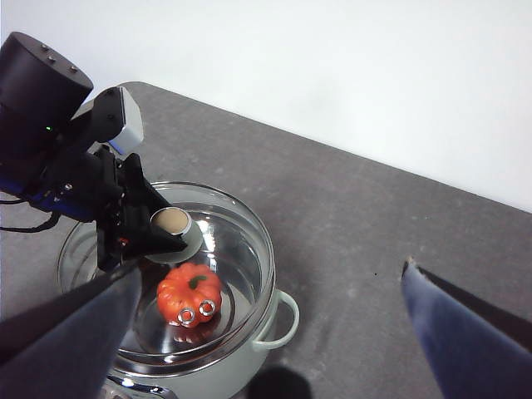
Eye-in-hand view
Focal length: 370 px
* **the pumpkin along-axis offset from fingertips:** 263 millimeters.
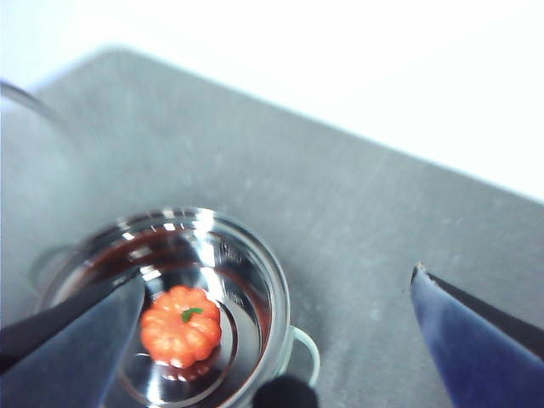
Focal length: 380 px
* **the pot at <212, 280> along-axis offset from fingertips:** 287 millimeters.
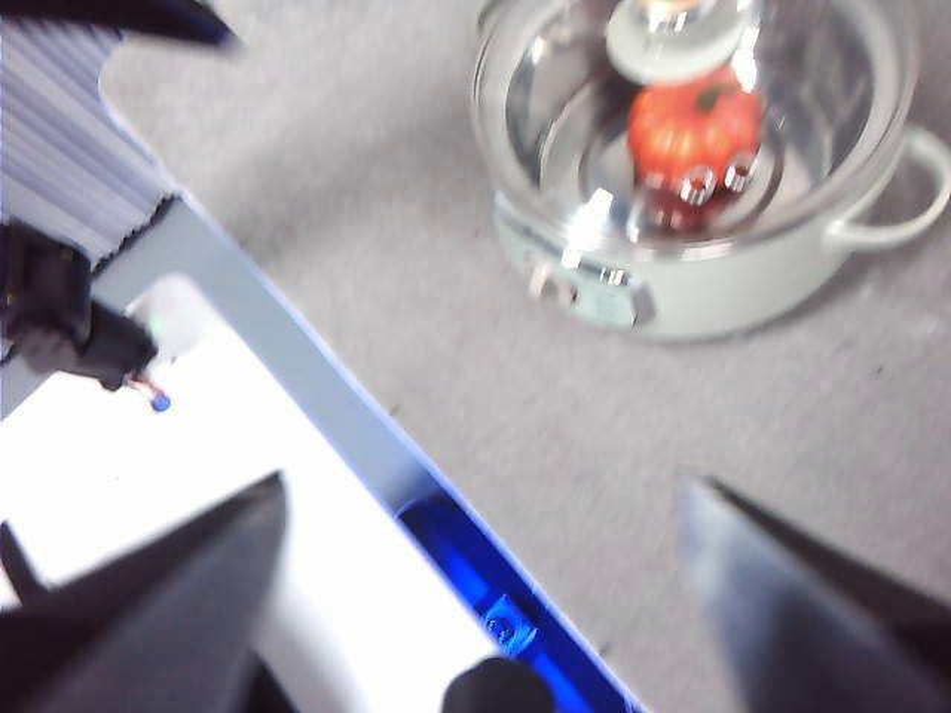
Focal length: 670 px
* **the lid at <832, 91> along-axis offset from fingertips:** 331 millimeters.
